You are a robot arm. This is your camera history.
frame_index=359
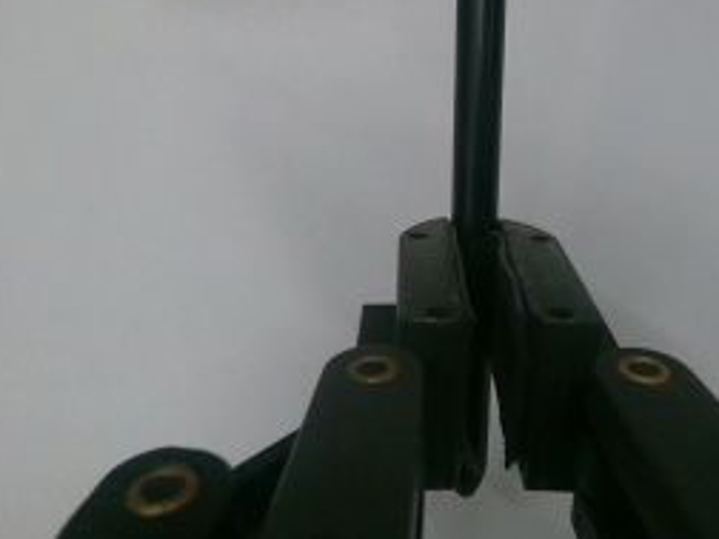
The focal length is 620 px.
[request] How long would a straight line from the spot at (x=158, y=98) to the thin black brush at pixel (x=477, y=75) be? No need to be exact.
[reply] 128 mm
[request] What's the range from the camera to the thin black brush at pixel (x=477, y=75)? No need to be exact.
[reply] 80 mm
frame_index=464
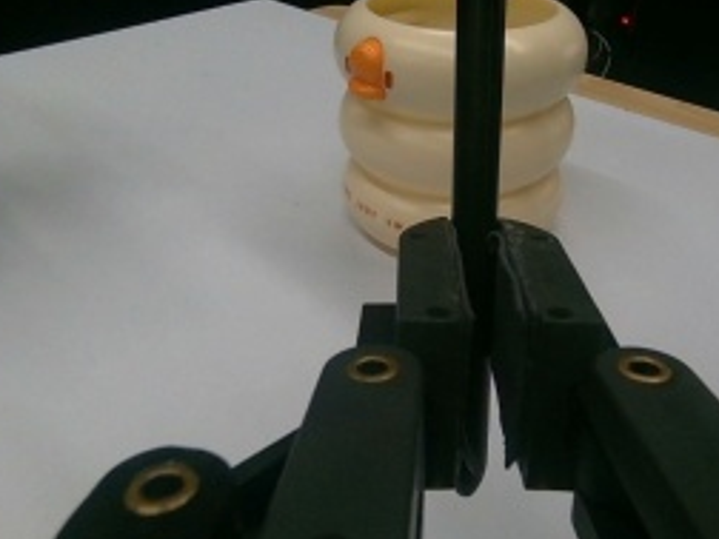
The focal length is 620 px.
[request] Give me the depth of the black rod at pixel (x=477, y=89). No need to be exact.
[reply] 81 mm
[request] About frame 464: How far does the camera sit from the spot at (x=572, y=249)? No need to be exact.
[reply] 275 mm
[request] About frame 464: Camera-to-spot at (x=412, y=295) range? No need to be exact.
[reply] 76 mm
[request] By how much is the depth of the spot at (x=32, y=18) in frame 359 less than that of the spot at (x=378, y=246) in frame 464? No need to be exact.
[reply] 76 mm
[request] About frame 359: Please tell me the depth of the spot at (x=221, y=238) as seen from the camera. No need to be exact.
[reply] 160 mm
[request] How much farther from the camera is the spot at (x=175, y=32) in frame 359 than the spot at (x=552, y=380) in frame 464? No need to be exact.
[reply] 124 mm
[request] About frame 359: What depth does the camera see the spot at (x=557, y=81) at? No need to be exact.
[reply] 162 mm
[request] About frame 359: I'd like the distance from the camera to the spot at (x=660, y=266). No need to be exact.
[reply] 137 mm
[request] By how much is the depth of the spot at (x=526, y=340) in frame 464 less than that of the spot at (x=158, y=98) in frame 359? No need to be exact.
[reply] 114 mm
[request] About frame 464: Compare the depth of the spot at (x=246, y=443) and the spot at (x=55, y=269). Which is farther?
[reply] the spot at (x=55, y=269)
